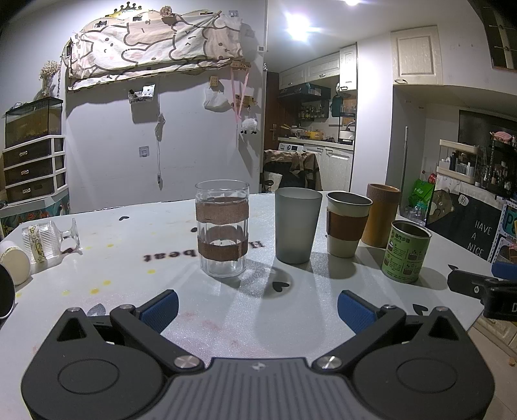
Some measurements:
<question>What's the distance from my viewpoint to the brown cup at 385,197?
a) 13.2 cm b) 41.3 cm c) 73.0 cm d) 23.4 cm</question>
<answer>b</answer>
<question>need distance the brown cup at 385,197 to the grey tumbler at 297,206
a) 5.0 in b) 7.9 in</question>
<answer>b</answer>
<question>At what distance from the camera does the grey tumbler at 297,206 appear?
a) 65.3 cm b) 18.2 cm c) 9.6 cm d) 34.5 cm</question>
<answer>d</answer>
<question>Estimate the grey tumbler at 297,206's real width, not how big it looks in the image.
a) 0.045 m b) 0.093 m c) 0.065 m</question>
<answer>c</answer>
